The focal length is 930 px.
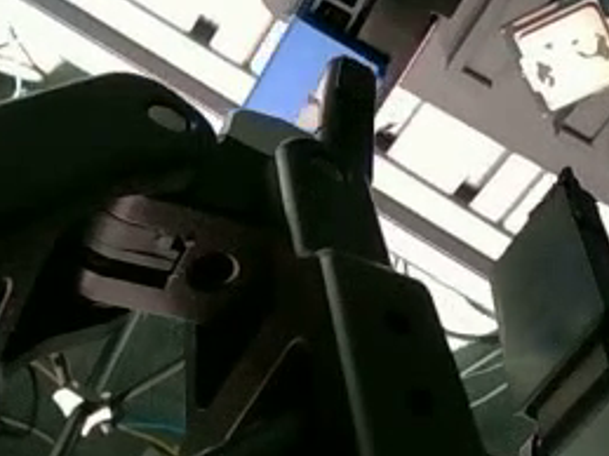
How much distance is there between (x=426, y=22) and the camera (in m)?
0.18

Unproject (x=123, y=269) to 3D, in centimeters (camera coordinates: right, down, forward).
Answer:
(-2.0, 0.5, 10.7)

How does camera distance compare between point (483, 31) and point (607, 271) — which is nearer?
point (607, 271)

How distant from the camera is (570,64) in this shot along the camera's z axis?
0.32 meters

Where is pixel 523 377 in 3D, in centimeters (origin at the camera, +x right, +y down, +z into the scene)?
(3.4, 2.3, 14.2)

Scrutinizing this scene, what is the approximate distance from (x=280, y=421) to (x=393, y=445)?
0.01 metres

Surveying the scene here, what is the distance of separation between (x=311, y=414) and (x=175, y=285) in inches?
1.16

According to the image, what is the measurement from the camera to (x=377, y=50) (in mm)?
182

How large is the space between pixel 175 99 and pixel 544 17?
0.23 m

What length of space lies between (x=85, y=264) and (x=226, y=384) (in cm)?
2.1

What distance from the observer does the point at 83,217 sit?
9.7 cm

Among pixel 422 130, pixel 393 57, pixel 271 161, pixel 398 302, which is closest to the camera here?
pixel 398 302

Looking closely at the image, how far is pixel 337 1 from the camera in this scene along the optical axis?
0.18 m

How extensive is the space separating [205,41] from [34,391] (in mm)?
1378

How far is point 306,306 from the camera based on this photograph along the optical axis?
0.09 meters

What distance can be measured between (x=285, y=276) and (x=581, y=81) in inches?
9.75

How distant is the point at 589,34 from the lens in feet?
1.02

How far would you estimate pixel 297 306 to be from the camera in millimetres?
94

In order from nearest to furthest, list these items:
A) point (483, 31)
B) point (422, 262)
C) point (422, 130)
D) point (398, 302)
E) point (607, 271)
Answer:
1. point (398, 302)
2. point (607, 271)
3. point (483, 31)
4. point (422, 130)
5. point (422, 262)

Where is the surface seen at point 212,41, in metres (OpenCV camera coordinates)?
(-0.034, -0.071, 0.356)

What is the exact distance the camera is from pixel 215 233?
106 mm

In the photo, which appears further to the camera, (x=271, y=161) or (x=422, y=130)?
(x=422, y=130)

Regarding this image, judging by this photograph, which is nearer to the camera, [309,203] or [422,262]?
[309,203]
